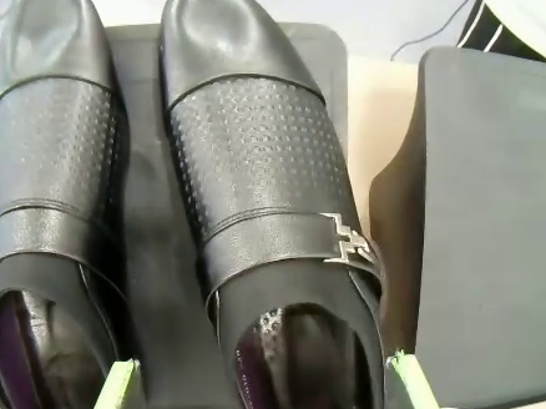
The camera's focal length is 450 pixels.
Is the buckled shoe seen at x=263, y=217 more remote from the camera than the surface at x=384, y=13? no
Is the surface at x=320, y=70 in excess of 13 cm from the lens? yes
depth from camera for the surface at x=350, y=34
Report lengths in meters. I'd estimate 1.351 m.
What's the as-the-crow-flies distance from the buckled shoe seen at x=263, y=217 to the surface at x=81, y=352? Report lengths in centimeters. That's roughly 13.7 cm.
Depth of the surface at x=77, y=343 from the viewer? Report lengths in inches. It's about 9.0 in away.
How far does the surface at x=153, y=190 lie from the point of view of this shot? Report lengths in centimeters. The camera is 25.4 cm from the surface at x=153, y=190.
